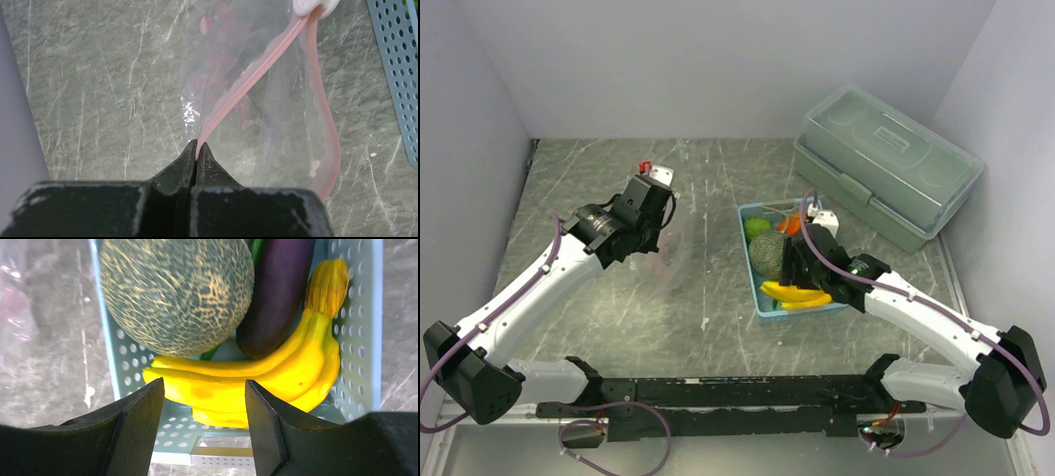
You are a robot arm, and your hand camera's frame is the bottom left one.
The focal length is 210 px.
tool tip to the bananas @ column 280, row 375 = 0.07 meters
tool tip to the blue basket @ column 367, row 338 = 0.12 meters
